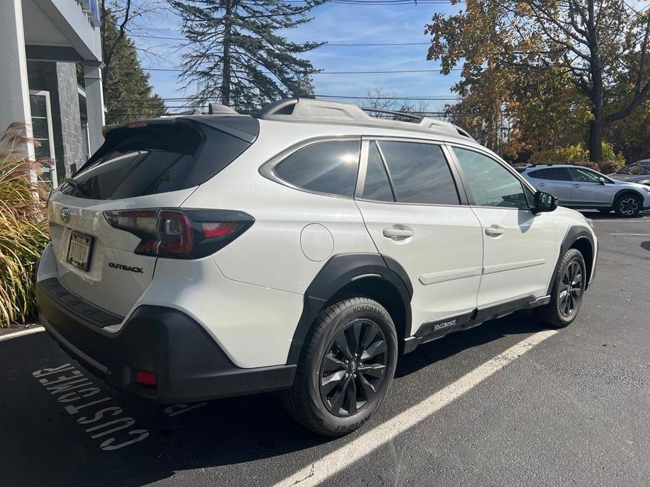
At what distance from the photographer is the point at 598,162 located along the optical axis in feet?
75.5

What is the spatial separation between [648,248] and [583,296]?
537 centimetres

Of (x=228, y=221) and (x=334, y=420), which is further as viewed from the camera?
(x=334, y=420)

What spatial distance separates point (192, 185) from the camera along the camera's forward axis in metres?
2.45

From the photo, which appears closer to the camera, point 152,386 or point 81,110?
point 152,386

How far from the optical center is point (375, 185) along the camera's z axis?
321 cm

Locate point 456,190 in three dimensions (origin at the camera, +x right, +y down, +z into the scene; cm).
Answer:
(95, -38, 377)

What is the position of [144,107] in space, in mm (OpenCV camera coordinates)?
(-15497, -11745, 44760)

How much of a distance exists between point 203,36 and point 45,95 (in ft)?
58.4

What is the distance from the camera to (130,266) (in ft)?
8.03

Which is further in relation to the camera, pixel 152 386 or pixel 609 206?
pixel 609 206

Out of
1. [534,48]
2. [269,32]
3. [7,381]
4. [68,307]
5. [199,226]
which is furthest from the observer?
[269,32]

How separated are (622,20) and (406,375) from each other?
24.1m

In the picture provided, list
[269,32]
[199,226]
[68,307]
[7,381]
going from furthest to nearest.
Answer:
[269,32]
[7,381]
[68,307]
[199,226]

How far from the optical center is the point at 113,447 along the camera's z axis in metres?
2.87

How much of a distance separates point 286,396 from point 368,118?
73.0 inches

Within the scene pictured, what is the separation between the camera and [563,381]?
3.82 metres

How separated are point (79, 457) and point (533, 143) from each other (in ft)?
111

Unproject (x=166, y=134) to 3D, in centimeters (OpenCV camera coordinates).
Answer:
(-88, -61, 289)

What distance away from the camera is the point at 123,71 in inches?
1723

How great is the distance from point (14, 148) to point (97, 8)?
707cm

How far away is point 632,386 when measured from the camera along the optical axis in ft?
12.3

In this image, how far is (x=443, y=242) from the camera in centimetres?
343
